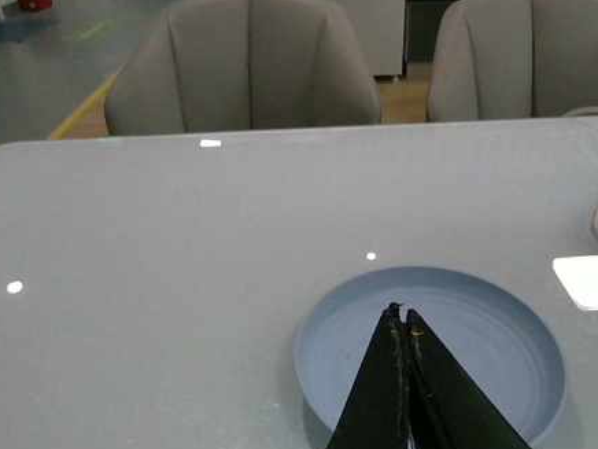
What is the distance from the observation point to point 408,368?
0.081 m

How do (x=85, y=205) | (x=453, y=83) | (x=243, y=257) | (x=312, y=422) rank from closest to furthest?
(x=312, y=422) < (x=243, y=257) < (x=85, y=205) < (x=453, y=83)

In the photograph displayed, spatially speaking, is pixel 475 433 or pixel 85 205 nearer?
pixel 475 433

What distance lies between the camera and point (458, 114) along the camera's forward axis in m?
0.933

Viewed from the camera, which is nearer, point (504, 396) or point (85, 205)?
point (504, 396)

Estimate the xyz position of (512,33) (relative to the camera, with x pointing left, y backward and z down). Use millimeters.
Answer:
(-396, -969, -353)

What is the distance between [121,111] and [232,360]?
613mm

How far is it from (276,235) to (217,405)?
0.741 feet

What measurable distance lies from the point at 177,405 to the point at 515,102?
848 mm

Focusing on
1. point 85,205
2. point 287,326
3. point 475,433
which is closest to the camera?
point 475,433

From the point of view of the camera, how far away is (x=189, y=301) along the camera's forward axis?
517mm

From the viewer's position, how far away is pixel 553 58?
98.1 cm

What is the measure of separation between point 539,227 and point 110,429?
45.7 cm

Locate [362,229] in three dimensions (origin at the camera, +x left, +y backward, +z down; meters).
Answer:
(-0.071, -0.603, 0.006)

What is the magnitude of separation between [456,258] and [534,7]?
0.682 m

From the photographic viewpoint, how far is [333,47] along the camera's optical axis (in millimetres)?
938

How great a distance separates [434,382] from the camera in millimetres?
78

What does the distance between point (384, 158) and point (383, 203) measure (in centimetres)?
12.5

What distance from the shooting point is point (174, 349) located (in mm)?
468

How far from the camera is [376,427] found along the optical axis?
0.233ft

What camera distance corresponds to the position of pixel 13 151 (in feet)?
2.703

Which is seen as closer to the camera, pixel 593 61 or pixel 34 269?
pixel 34 269

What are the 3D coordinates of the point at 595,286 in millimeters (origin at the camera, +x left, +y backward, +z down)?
(-278, -497, 58)
